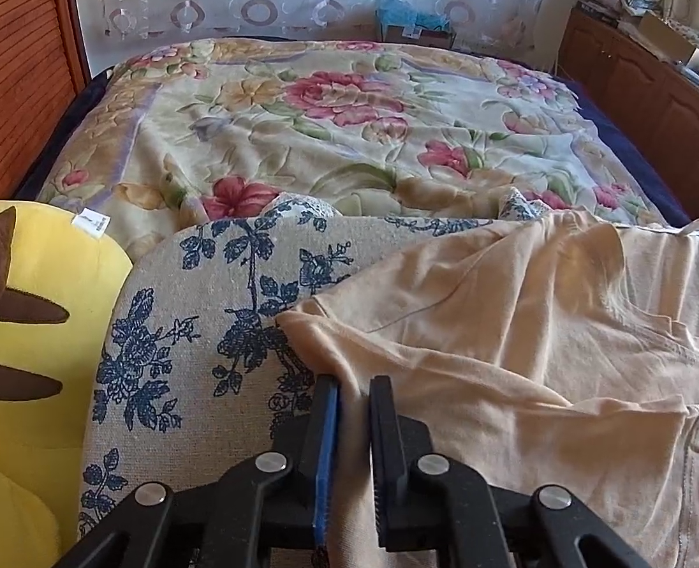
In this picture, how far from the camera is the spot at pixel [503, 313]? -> From the viewpoint of this photo, the spot at pixel [503, 313] is 5.2 inches away.
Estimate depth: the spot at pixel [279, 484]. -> The estimated depth of the spot at pixel [279, 484] from the camera is 2.7 inches.
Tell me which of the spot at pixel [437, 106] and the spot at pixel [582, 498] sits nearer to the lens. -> Of the spot at pixel [437, 106] and the spot at pixel [582, 498], the camera is closer to the spot at pixel [582, 498].
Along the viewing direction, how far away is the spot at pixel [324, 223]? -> The depth of the spot at pixel [324, 223] is 6.5 inches.
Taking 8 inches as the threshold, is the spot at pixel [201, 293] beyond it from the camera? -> No
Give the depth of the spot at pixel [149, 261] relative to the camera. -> In this image, the depth of the spot at pixel [149, 261] is roughly 5.8 inches.
